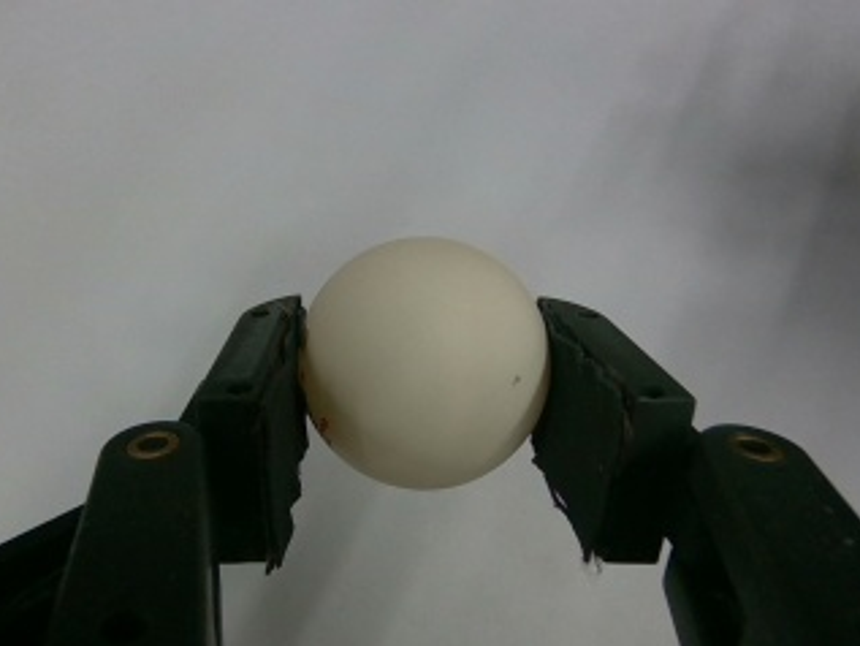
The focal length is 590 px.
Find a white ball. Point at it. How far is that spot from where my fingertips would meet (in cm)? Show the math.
Where the fingertips would meet: at (413, 365), depth: about 11.4 cm
White ball: at (424, 348), depth: about 7.2 cm
Ahead = object depth - fingertip depth = 7.2 - 11.4 = -4.2 cm
Right of the fingertips: about -0.2 cm
Down from the fingertips: about -0.5 cm
Straight-line distance = sqrt(ahead^2 + right^2 + down^2) = sqrt((-4.2)^2 + (-0.2)^2 + (-0.5)^2) = 4.2 cm
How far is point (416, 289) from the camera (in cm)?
7.4
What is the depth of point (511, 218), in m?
0.226
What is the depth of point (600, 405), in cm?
6.7
